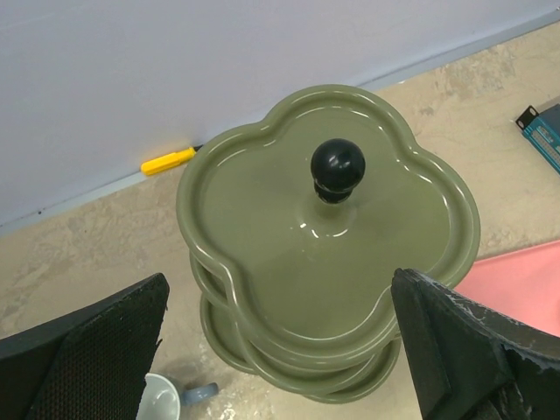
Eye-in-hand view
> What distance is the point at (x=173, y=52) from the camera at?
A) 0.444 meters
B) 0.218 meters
A
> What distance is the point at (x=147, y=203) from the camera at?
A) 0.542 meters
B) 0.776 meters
A
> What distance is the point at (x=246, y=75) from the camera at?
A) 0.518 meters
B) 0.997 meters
A
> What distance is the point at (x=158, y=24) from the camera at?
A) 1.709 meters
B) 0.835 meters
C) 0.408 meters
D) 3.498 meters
C
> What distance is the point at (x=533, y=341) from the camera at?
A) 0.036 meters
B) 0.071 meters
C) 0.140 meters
B
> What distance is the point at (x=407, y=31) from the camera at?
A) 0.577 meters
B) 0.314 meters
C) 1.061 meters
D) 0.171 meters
A
